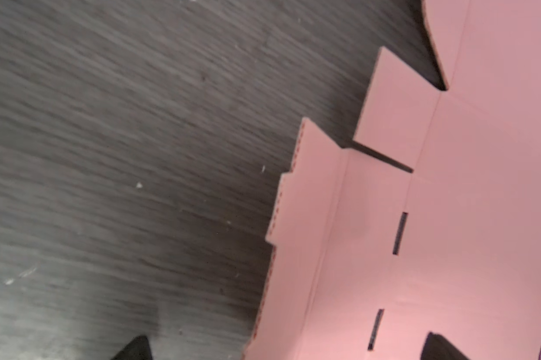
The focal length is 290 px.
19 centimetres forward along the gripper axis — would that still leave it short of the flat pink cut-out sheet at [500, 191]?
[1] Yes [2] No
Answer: 2
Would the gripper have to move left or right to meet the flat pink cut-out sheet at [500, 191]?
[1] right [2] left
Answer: 1
